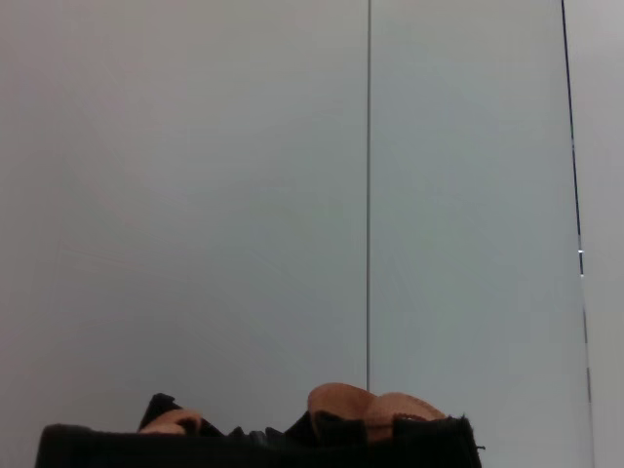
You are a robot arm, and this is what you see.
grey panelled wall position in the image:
(293, 195)
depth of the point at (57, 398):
41.4 cm
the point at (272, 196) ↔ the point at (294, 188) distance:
2.8 cm
